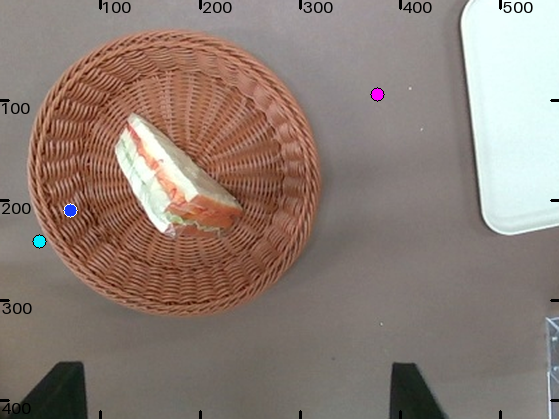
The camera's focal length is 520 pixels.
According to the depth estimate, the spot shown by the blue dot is 552 mm from the camera.
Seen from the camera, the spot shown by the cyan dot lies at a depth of 596 mm.
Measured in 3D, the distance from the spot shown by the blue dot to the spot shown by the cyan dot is 79 mm.
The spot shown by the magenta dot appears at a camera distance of 551 mm.
